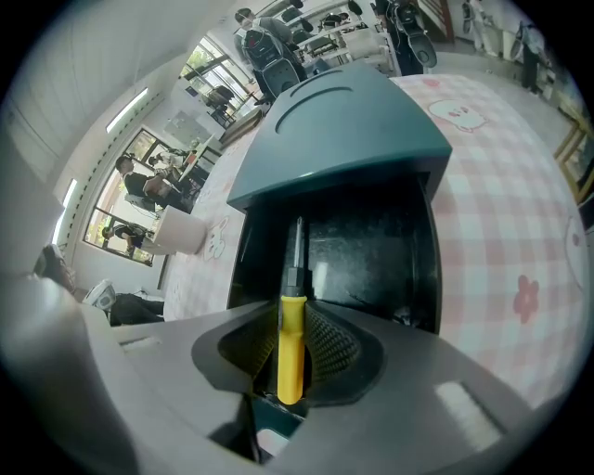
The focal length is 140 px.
Query: What distance separates the teal lid at 335,130 from the camera? Report lengths in centimetres.
Result: 8
